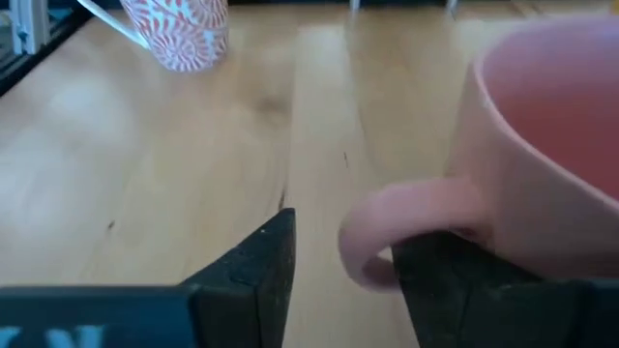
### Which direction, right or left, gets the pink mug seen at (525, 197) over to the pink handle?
Left

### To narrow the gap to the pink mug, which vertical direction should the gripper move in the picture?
Up

